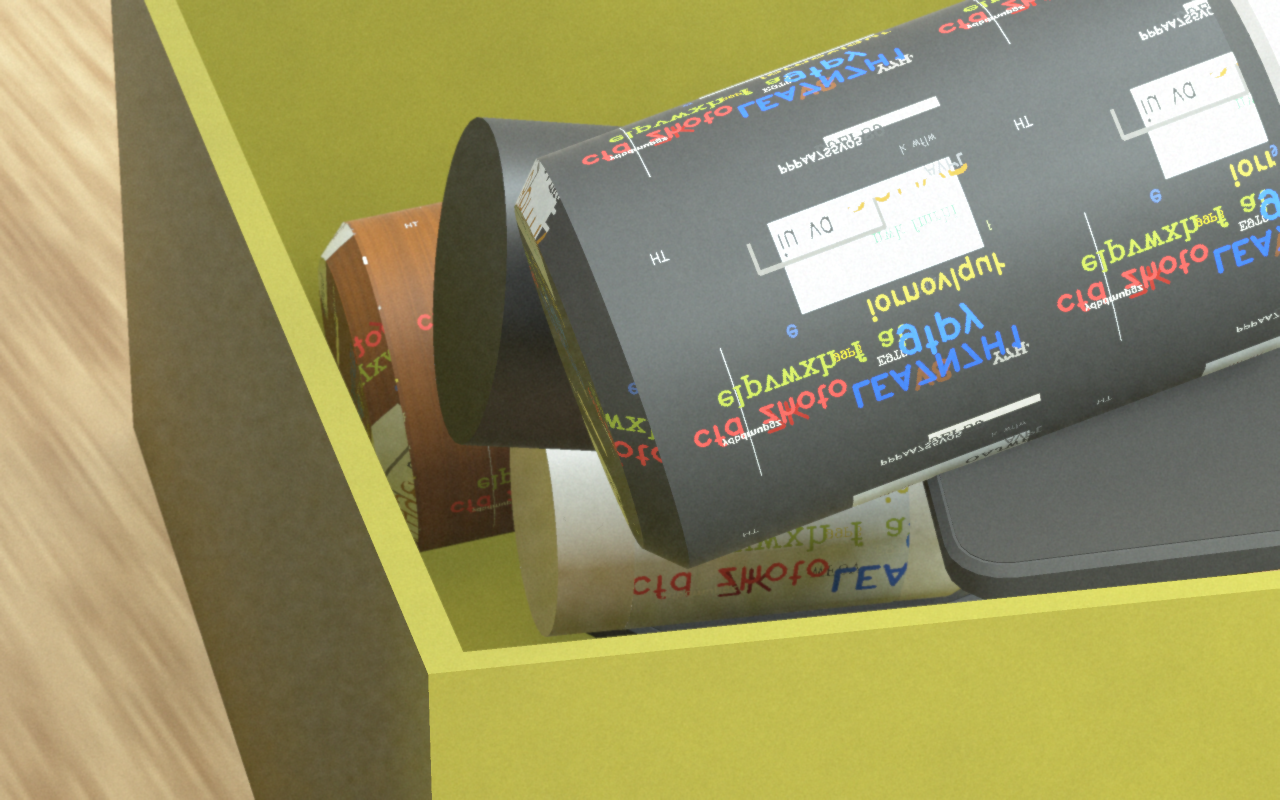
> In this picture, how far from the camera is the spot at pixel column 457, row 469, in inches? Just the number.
39.6
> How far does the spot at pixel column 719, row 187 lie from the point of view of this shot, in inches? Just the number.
32.3
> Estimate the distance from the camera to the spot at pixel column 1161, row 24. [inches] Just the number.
32.5
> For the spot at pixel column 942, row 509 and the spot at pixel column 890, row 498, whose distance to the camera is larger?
spot at pixel column 890, row 498
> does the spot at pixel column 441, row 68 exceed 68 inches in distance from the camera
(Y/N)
N
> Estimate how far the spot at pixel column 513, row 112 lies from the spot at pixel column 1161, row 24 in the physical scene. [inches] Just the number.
11.8
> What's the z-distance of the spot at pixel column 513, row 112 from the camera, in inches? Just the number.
43.4
